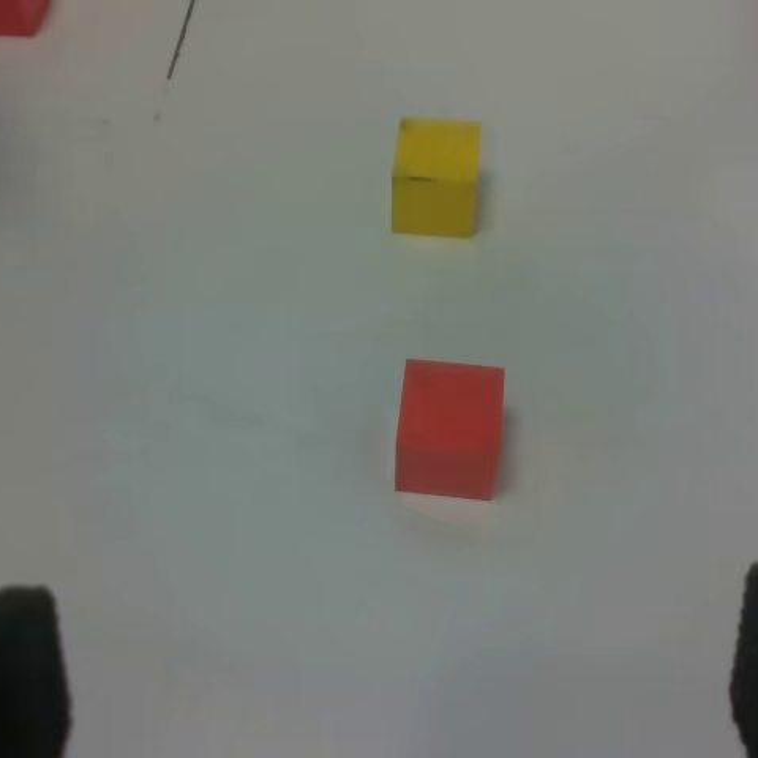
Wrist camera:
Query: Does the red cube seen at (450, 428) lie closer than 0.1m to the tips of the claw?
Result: No.
